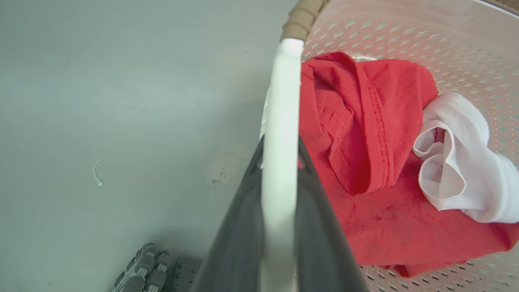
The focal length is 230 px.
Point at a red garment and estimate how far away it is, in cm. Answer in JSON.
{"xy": [368, 140], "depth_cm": 16.6}
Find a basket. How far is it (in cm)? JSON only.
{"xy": [448, 40], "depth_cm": 18.5}
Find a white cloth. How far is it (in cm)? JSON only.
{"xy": [458, 163], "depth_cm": 18.3}
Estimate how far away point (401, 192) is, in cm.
19.4
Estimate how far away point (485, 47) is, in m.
0.187
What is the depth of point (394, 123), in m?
0.179
